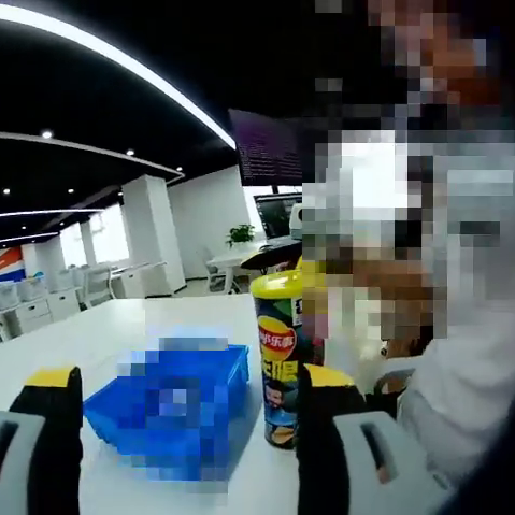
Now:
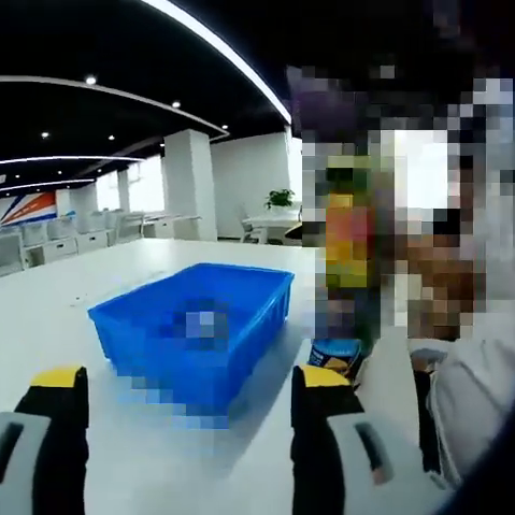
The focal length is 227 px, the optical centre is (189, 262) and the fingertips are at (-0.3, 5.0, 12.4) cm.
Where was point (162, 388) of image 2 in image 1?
[149, 466]
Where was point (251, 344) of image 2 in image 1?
[218, 416]
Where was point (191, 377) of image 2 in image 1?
[171, 452]
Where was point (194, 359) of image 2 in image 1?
[171, 436]
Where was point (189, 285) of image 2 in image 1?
[160, 367]
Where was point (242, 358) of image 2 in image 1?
[211, 430]
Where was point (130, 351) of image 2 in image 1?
[120, 437]
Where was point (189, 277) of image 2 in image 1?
[159, 360]
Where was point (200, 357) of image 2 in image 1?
[176, 434]
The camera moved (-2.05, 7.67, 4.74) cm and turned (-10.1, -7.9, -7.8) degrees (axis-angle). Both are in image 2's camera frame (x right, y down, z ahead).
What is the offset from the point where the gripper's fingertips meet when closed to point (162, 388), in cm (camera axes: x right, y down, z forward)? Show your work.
Same point in image 1: (149, 466)
Lens distortion: too large to triangulate
Estimated depth ≈ 19.8 cm
Right of the camera ≈ -2.6 cm
Down from the camera ≈ 12.4 cm
Offset = (right, down, depth) - fingertips = (-2.6, 12.4, 19.8) - (-0.3, 5.0, 12.4) = (-2.3, 7.4, 7.4) cm
Would closing now pinch that exact spot? no
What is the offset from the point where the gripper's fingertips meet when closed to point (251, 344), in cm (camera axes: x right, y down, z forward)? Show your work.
Same point in image 1: (218, 416)
Lens distortion: too large to triangulate
Estimated depth ≈ 19.3 cm
Right of the camera ≈ 5.7 cm
Down from the camera ≈ 7.5 cm
Offset = (right, down, depth) - fingertips = (5.7, 7.5, 19.3) - (-0.3, 5.0, 12.4) = (6.0, 2.5, 6.9) cm
Would closing now pinch that exact spot? no
